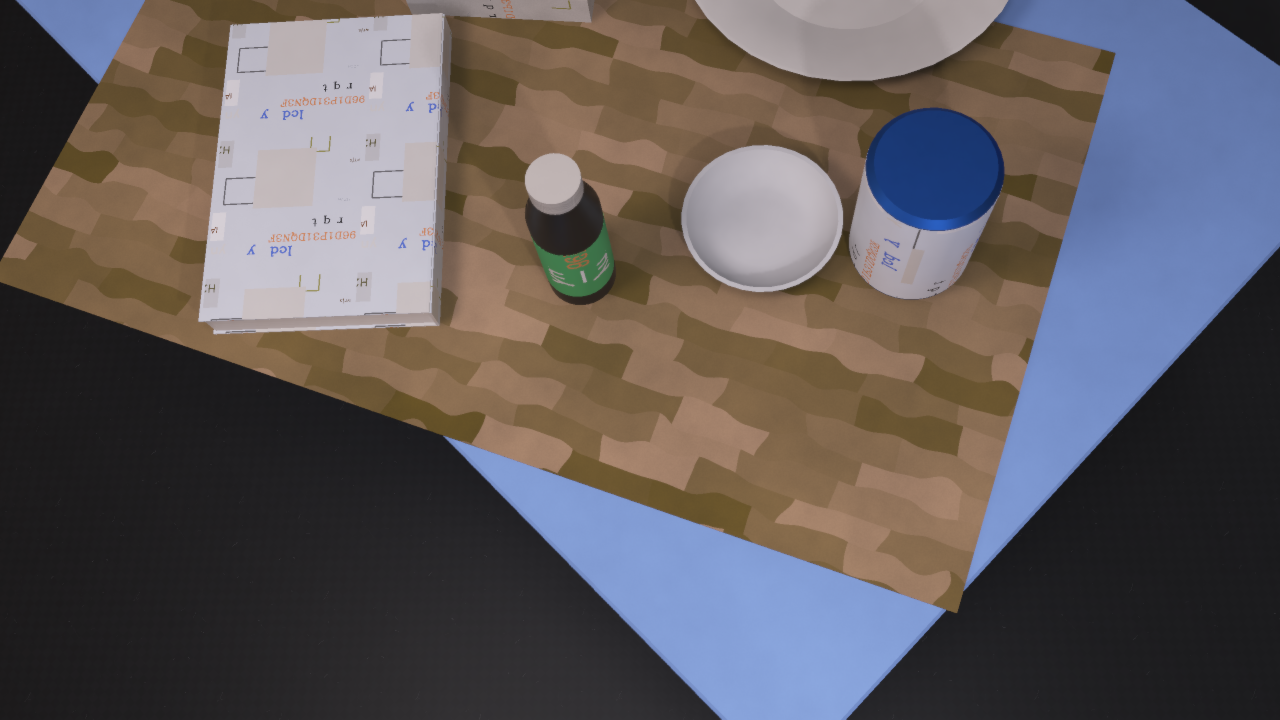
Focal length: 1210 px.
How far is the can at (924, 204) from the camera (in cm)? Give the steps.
Actual size ≈ 7.2 cm
Edges: (862, 176), (982, 230)
Size in the image = √((982 − 862)² + (230 − 176)²) = 132 px
Distance = focal length × actual size ÷ size in the image = 1210 × 7.2 ÷ 132 = 66.0 cm
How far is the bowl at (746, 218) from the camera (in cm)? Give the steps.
Actual size ≈ 9.9 cm
Edges: (682, 218), (842, 218)
Size in the image = 842 − 682 = 160 px
Distance = focal length × actual size ÷ size in the image = 1210 × 9.9 ÷ 160 = 74.9 cm
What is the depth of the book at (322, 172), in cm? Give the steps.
Actual size ≈ 15.1 cm
Edges: (215, 168), (445, 178)
Size in the image = √((445 − 215)² + (178 − 168)²) = 230 px
Distance = focal length × actual size ÷ size in the image = 1210 × 15.1 ÷ 230 = 79.4 cm
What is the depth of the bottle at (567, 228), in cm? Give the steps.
Actual size ≈ 4.1 cm
Edges: (533, 240), (603, 217)
Size in the image = √((603 − 533)² + (240 − 217)²) = 74 px
Distance = focal length × actual size ÷ size in the image = 1210 × 4.1 ÷ 74 = 67.0 cm
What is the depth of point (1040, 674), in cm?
129.5
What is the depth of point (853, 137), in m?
0.78
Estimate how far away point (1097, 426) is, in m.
0.71
